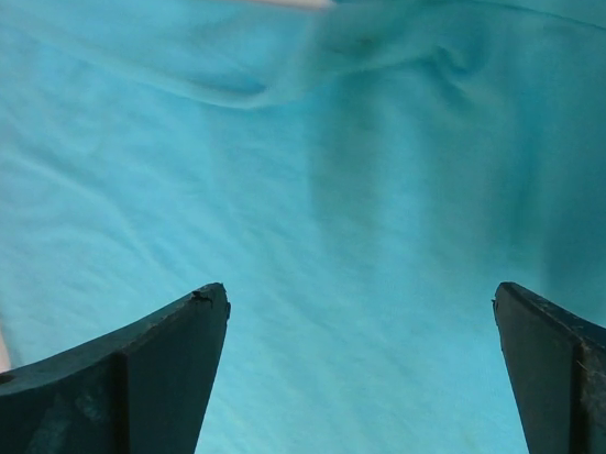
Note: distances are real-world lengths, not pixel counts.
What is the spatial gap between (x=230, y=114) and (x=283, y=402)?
15.7 centimetres

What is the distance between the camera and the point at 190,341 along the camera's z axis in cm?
12.3

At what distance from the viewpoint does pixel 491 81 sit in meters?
0.14

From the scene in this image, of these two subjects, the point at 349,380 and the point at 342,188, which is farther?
the point at 349,380

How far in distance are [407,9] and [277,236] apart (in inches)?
4.40

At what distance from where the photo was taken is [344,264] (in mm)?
200

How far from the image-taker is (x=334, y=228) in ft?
0.64

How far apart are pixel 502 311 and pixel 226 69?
0.14 metres

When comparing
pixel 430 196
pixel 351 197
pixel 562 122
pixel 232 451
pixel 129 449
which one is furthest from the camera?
pixel 232 451

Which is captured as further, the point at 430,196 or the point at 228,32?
the point at 228,32

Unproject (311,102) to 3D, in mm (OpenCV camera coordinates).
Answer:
(4, -47, 181)

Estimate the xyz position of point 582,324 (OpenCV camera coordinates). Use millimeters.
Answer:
(61, 21, 96)

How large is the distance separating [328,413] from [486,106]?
17.4 centimetres

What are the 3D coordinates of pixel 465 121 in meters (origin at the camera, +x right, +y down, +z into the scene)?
(0.052, -0.034, 0.146)

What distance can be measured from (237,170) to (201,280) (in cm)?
7.7

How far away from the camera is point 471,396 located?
184 millimetres

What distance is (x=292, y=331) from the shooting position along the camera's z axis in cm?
23.6

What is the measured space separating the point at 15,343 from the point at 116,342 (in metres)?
0.46

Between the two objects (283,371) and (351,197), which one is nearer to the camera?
(351,197)

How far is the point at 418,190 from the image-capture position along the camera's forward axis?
0.17m

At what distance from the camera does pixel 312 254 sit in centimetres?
20.9

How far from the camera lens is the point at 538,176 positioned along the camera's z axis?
0.14 metres

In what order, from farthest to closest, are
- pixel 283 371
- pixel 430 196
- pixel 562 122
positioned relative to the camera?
pixel 283 371, pixel 430 196, pixel 562 122
